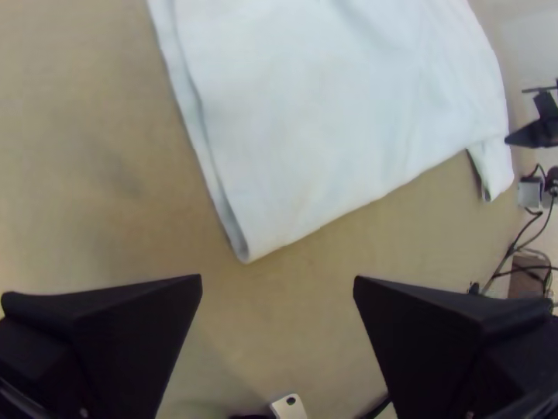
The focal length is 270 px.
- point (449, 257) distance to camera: 0.270 meters
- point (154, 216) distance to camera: 0.141 meters
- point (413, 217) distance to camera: 0.233 meters
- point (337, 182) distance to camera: 0.191 meters
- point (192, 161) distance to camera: 0.149 meters
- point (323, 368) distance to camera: 0.198 meters
